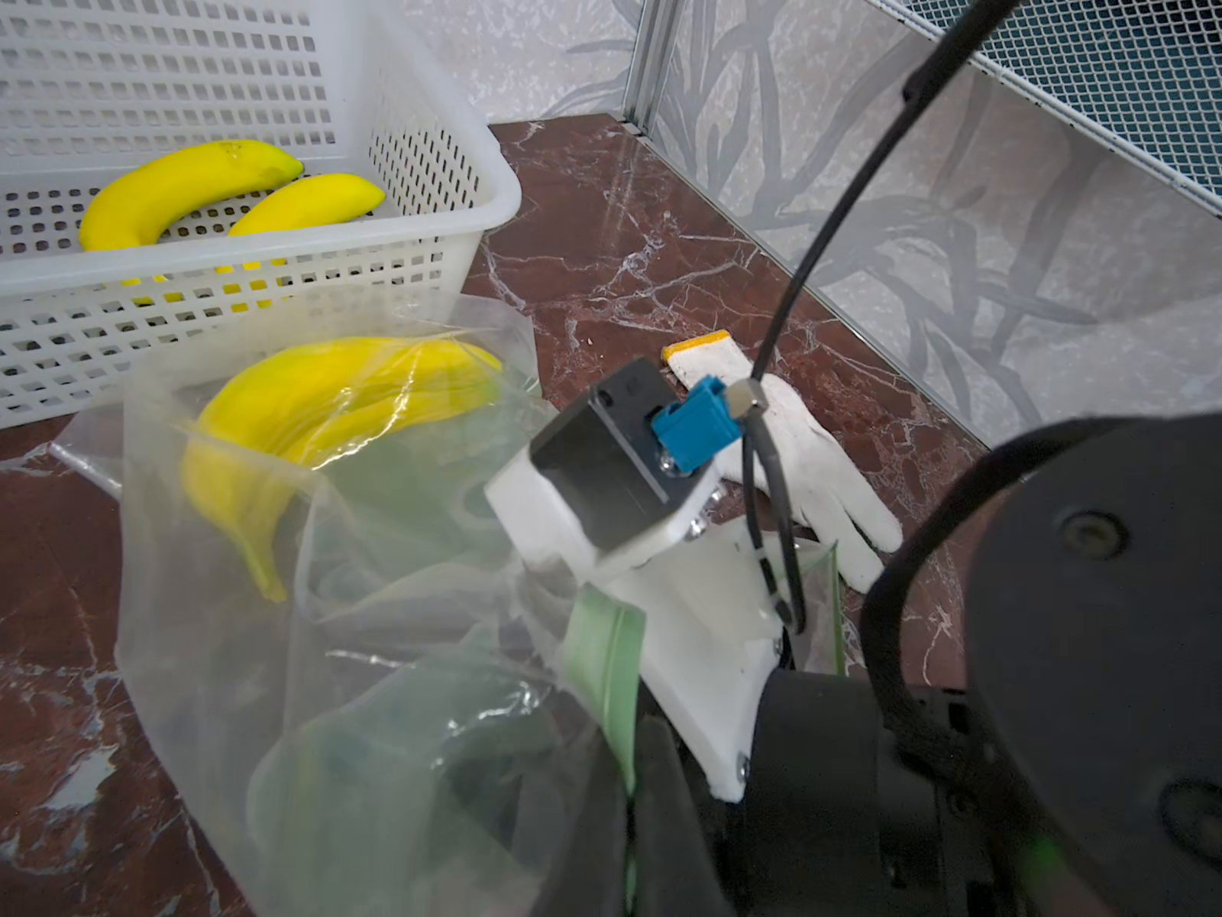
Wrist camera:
Operator: From the image, estimate how long the banana @ x=205, y=173 really is.
[A] 23.5 cm
[B] 12.8 cm
[C] 7.0 cm
Robot: [B]
Operator: How far from the camera would you say the white glove is?
[A] 22.5 cm
[B] 85.8 cm
[C] 54.9 cm
[D] 35.2 cm
Robot: [D]
